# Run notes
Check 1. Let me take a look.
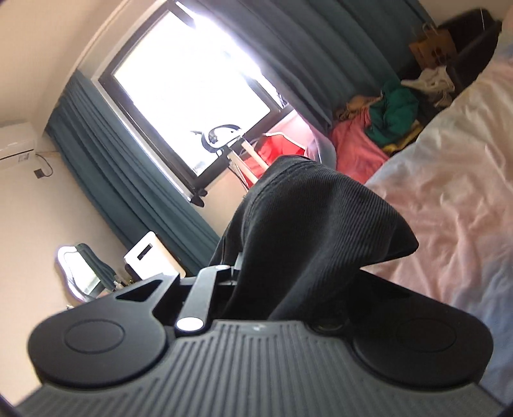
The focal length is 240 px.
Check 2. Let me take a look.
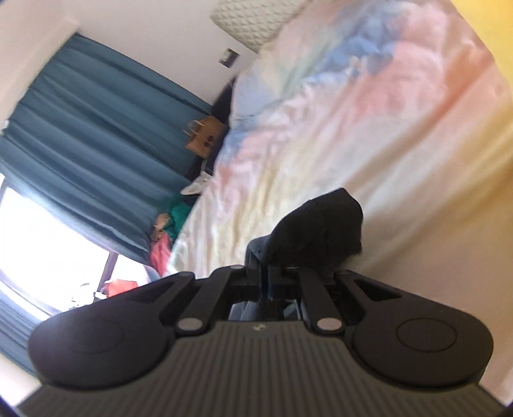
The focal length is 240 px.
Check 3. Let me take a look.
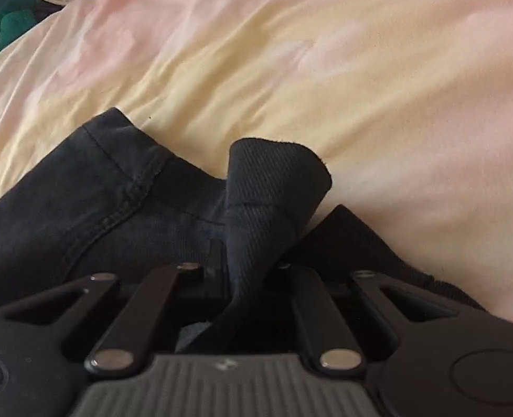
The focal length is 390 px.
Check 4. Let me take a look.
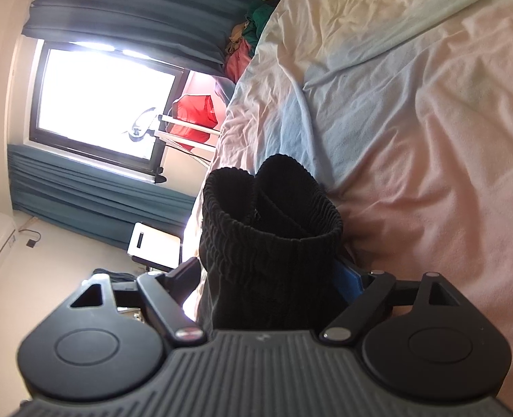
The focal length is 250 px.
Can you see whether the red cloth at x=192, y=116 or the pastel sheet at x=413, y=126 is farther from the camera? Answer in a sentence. Comparing the pastel sheet at x=413, y=126 and the red cloth at x=192, y=116, the more distant object is the red cloth.
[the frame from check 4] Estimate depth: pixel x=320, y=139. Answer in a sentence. Pixel x=320, y=139 sits 30.8 cm from the camera.
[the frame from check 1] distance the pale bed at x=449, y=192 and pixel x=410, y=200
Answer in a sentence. The distance separating the pale bed at x=449, y=192 and pixel x=410, y=200 is roughly 8.4 cm.
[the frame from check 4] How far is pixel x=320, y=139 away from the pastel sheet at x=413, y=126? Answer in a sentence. The distance of pixel x=320, y=139 from the pastel sheet at x=413, y=126 is about 14.2 cm.
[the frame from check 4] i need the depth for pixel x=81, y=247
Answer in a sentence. Pixel x=81, y=247 has a depth from the camera of 209.6 cm.
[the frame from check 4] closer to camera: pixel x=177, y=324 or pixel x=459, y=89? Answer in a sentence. In the depth comparison of pixel x=177, y=324 and pixel x=459, y=89, the closer one is pixel x=177, y=324.
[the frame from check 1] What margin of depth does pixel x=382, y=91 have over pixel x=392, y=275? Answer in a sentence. Measured from the camera, pixel x=382, y=91 sits behind pixel x=392, y=275 by 71.1 cm.
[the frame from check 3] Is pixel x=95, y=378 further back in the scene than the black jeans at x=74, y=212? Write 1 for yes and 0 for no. 0
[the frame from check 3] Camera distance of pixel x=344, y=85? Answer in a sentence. The z-distance from the camera to pixel x=344, y=85 is 19.1 cm.
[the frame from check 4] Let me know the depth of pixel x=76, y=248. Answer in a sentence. The distance between the lens and pixel x=76, y=248 is 204.6 cm.
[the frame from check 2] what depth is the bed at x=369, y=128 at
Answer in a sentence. Relative to the camera, the bed at x=369, y=128 sits at a depth of 29.3 cm.
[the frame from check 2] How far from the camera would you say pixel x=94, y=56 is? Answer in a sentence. Seen from the camera, pixel x=94, y=56 lies at a depth of 148.9 cm.
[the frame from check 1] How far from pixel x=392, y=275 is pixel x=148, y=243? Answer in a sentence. The distance of pixel x=148, y=243 from pixel x=392, y=275 is about 138.1 cm.
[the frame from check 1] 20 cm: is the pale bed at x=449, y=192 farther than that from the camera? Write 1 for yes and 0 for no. 1
